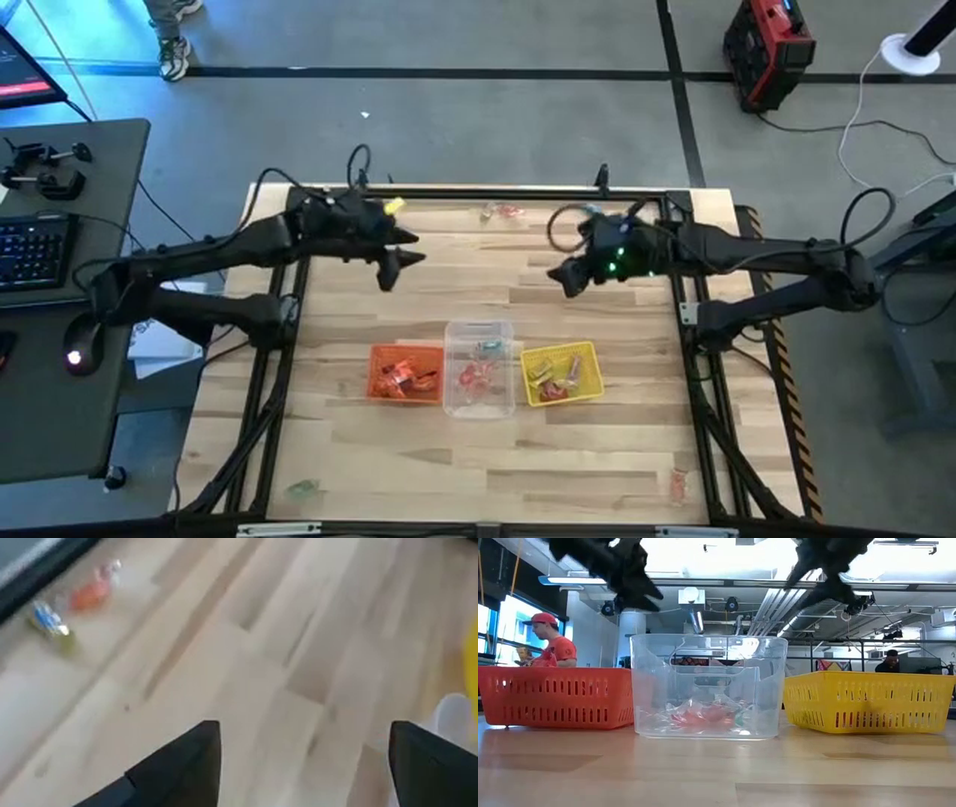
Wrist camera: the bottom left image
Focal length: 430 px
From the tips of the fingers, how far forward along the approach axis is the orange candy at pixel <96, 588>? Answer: 11.9 inches
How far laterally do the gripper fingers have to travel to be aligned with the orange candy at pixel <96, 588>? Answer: Left: 6.8 inches
